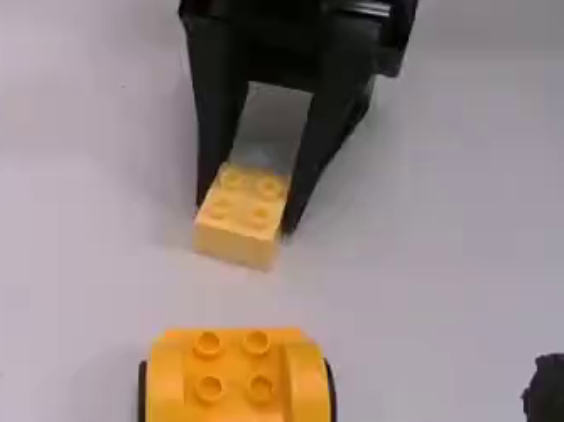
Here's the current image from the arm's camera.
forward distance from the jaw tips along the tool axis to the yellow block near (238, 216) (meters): 0.159
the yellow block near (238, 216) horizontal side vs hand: right
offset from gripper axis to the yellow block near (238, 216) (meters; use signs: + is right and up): [0.012, -0.067]
